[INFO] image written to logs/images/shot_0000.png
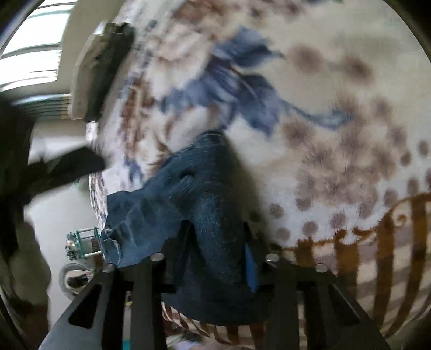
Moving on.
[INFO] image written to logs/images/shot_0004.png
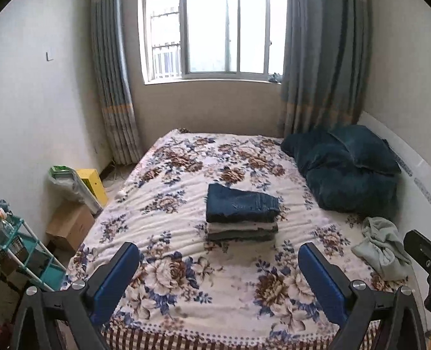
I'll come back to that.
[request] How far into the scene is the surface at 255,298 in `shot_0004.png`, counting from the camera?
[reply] 26.2 inches
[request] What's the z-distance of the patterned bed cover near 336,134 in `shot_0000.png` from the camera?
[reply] 3.3 inches
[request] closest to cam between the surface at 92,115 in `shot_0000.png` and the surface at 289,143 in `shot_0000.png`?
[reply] the surface at 289,143 in `shot_0000.png`
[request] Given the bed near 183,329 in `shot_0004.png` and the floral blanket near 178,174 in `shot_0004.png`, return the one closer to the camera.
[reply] the bed
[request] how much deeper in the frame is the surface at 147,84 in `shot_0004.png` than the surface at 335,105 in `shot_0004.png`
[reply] 13.6 inches
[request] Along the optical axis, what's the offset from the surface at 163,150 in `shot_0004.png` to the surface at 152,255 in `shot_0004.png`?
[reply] -34.3 inches
